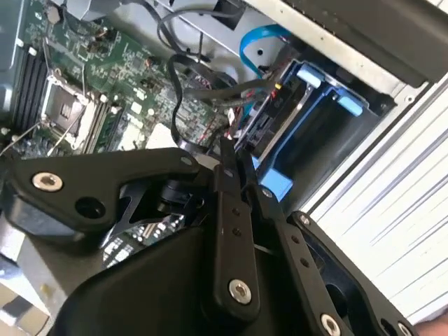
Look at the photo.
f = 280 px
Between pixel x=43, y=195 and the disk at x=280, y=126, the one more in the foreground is pixel x=43, y=195.
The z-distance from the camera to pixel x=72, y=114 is 40.1 cm.
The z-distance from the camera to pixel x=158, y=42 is 34.4 cm.
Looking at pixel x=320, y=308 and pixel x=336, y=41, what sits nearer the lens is pixel x=320, y=308.
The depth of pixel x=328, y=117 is 31.6 cm.
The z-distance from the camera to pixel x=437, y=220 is 34.3 cm.
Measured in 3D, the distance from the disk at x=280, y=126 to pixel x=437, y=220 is 28.5 cm.
